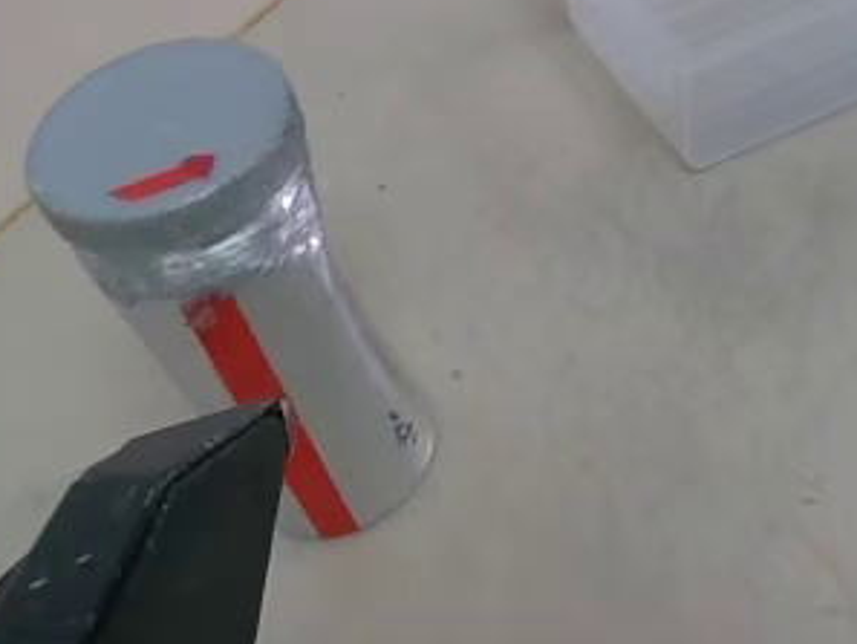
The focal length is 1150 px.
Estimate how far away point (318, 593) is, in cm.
25.4
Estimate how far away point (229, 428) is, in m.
0.09
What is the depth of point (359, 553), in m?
0.26
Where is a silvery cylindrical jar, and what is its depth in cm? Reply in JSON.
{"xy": [171, 160], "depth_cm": 19.2}
